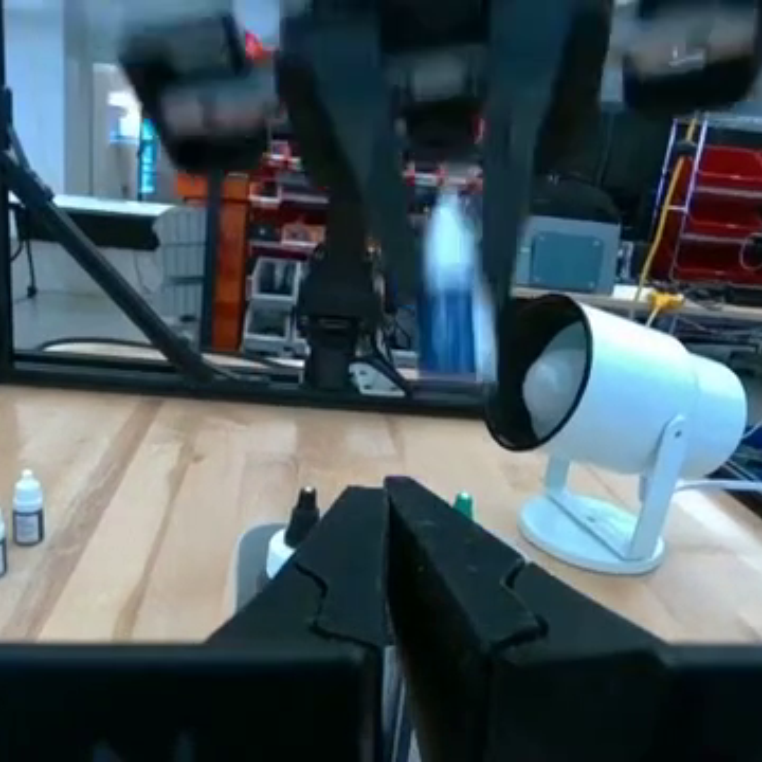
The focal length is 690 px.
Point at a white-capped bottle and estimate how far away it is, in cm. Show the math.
Position in the image: (28, 498)
Edge pixels: (28, 470), (28, 545)
Size in pixels = 545 − 470 = 75 px
Real size ≈ 4.8 cm
Distance = focal length × real size / size in pixels = 690 × 4.8 / 75 = 44.2 cm
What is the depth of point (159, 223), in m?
2.719
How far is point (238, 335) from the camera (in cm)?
257.0
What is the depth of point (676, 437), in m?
0.436
